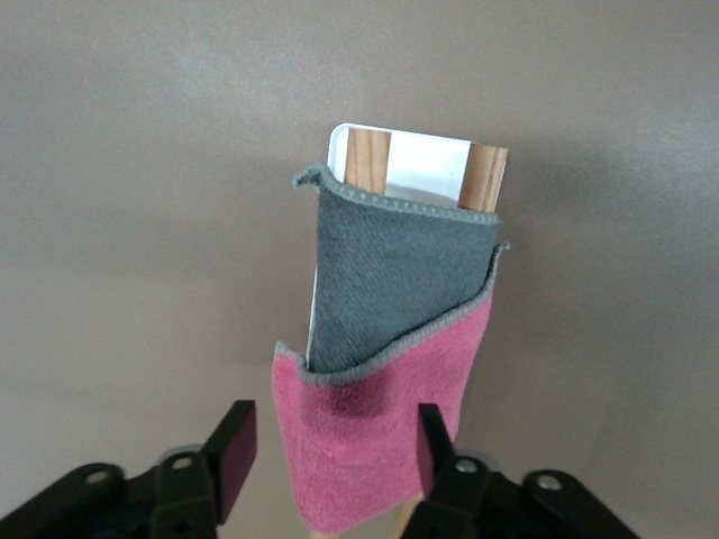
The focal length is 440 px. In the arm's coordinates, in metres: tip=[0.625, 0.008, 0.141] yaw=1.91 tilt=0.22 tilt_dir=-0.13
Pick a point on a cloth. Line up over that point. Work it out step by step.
Cloth: pixel (382, 372)
Where the gripper would land: (339, 424)
Error right in the image ≈ 0.017 m
Error up in the image ≈ 0.022 m
Image right, in the arm's axes = (cos(yaw), sin(yaw)) = (cos(1.91), sin(1.91)) = (-0.333, 0.943)
Image up, in the arm's axes = (-sin(yaw), cos(yaw)) = (-0.943, -0.333)
Move = error right × image right + error up × image up = 0.017 × (-0.333, 0.943) + 0.022 × (-0.943, -0.333) = (-0.026, 0.009) m
Goal = tip + move = (0.625, 0.008) + (-0.026, 0.009) = (0.599, 0.017) m
Distance to move = √((-0.026)² + 0.009²) = 0.028 m
Lined up to begin with (within 0.02 m)? 0.028 ≥ 0.02, so no
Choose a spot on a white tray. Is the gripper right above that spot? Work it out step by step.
White tray: pixel (421, 167)
Where the gripper would land: (339, 424)
Error right in the image ≈ 0.034 m
Error up in the image ≈ 0.093 m
Image right, in the arm's axes = (cos(yaw), sin(yaw)) = (cos(1.91), sin(1.91)) = (-0.333, 0.943)
Image up, in the arm's axes = (-sin(yaw), cos(yaw)) = (-0.943, -0.333)
Move = error right × image right + error up × image up = 0.034 × (-0.333, 0.943) + 0.093 × (-0.943, -0.333) = (-0.099, 0.001) m
Goal = tip + move = (0.625, 0.008) + (-0.099, 0.001) = (0.526, 0.009) m
Distance to move = √((-0.099)² + 0.001²) = 0.099 m
Lined up (within 0.02 m)? 0.099 ≥ 0.02, so no
